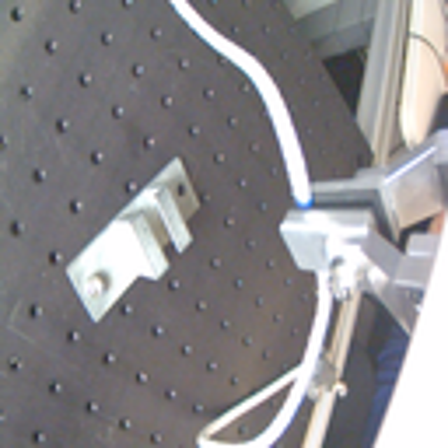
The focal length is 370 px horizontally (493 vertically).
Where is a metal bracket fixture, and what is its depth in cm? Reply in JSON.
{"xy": [131, 246], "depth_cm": 20.2}
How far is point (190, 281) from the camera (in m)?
0.246
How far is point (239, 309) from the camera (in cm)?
27.3
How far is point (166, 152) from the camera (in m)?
0.234
